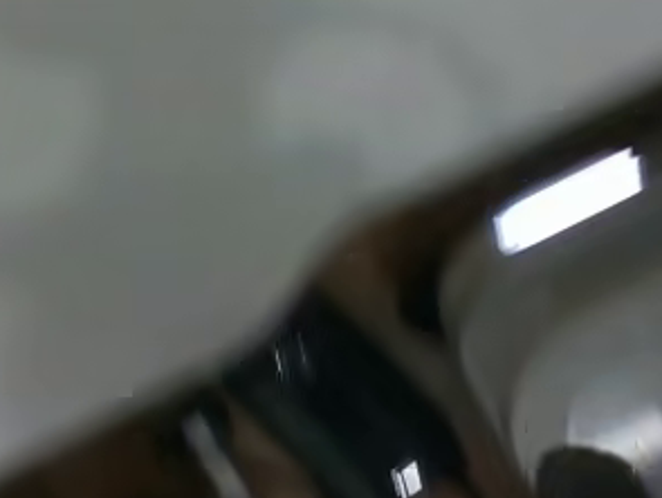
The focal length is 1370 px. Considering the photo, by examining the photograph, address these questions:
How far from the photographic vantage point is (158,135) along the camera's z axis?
1.526 ft

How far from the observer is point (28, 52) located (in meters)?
0.456

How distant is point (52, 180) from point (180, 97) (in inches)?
2.05

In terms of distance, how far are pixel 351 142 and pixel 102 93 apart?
0.086m

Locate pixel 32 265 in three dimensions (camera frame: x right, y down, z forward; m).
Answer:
(-0.103, 0.006, 0.471)

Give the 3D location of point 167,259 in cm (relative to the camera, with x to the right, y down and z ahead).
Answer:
(-5.7, 0.4, 47.4)

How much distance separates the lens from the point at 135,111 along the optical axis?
463 millimetres

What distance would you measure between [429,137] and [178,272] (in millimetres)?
99

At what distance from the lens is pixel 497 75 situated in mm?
470

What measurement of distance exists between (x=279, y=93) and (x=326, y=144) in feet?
0.079

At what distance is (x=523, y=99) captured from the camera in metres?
0.472

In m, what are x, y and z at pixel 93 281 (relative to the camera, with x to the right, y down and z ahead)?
(-0.082, 0.011, 0.474)

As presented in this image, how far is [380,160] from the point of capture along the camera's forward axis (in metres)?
0.473

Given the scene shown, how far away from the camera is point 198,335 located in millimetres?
481

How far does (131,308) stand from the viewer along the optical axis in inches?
18.79

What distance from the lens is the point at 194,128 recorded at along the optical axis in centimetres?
46.6

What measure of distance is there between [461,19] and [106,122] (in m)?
0.125

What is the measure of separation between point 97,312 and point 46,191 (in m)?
0.046
